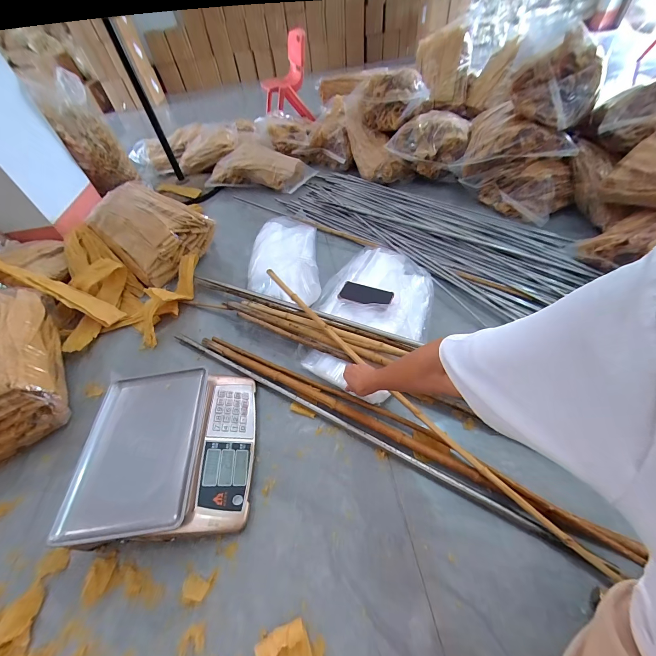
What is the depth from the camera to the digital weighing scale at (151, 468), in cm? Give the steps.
Edge pixels: (58, 511), (249, 510)
Physical size across the line of sight: about 42.4 cm
Size in the image = sqrt((249 - 58)^2 + (511 - 510)^2) = 191 px
Focal length: about 290 px
Distance = focal length * physical size / size in the image = 290 * 42.4 / 191 = 64.4 cm
